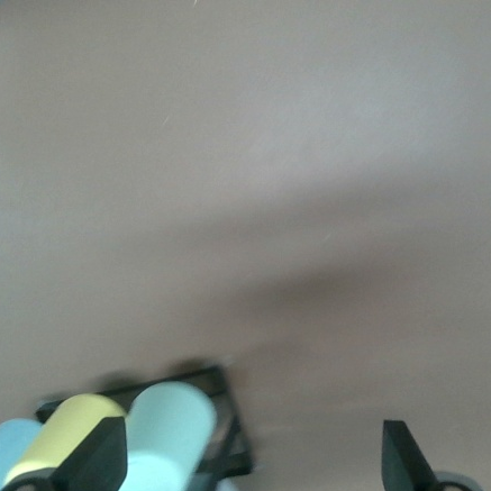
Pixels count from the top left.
the yellow cup seen at (80, 412) forward separation from the jaw tips along the approach axis (inches) ... 8.3
the yellow cup seen at (80, 412) sideways distance from gripper (inches) ... left by 6.7
